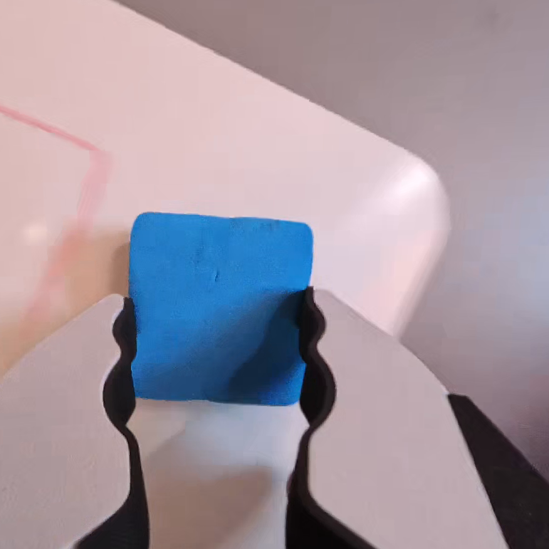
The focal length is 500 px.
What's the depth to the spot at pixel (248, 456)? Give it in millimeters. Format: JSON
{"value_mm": 153}

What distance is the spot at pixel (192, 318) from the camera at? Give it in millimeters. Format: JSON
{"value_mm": 132}

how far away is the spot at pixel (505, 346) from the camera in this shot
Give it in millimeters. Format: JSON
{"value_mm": 169}

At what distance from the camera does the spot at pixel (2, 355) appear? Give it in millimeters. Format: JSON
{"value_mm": 144}

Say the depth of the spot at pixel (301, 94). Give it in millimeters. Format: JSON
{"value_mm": 167}

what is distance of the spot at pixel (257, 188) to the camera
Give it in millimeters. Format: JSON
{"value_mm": 161}

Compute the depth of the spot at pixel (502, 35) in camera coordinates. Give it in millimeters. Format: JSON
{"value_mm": 178}

